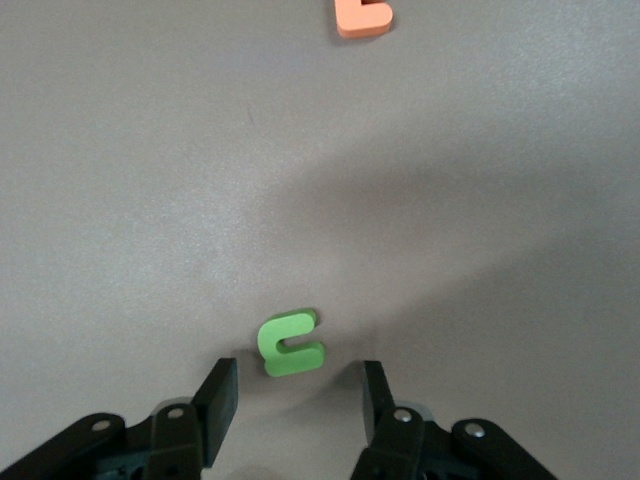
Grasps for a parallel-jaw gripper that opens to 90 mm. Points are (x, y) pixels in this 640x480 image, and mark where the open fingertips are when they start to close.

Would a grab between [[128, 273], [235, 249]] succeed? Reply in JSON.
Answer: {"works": false, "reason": "misses"}

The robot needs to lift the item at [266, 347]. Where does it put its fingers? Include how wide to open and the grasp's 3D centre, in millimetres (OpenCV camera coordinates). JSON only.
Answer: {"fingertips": [[236, 350], [346, 329]], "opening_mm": 46, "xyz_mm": [-13, 39, 157]}

